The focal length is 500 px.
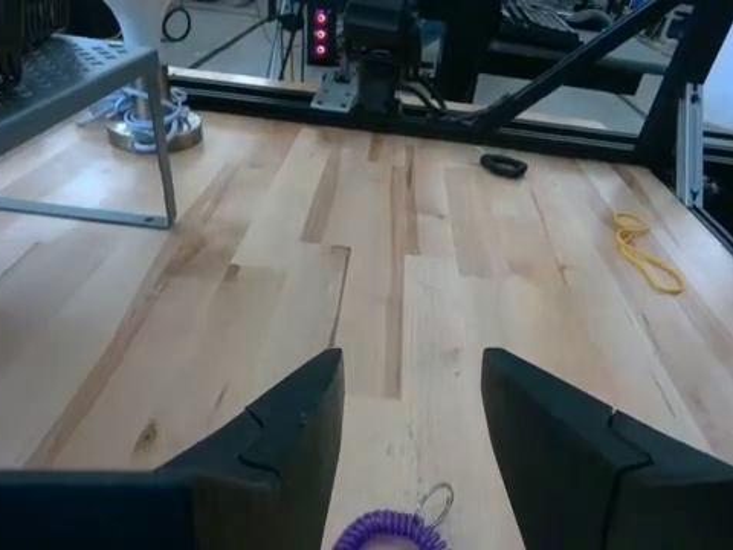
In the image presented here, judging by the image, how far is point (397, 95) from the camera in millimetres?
639

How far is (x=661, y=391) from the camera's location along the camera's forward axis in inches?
12.08

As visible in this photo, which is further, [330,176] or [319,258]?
[330,176]

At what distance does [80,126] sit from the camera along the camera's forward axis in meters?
0.55

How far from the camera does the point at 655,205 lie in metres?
0.54

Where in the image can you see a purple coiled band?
[393,529]

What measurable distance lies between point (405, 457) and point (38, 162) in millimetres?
453

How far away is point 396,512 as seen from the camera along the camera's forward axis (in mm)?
214

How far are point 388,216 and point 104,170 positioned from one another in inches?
10.89

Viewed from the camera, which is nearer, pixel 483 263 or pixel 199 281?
pixel 199 281

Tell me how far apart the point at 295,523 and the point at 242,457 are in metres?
0.01

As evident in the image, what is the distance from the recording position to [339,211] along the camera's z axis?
1.490 ft

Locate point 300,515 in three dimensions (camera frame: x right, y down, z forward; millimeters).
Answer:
(-9, 32, 66)

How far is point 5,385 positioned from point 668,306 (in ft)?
1.48

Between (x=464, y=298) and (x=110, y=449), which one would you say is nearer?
(x=110, y=449)

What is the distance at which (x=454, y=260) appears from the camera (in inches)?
16.08

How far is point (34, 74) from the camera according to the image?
264 millimetres

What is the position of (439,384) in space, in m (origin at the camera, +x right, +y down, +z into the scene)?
(0.043, 0.065, 0.293)
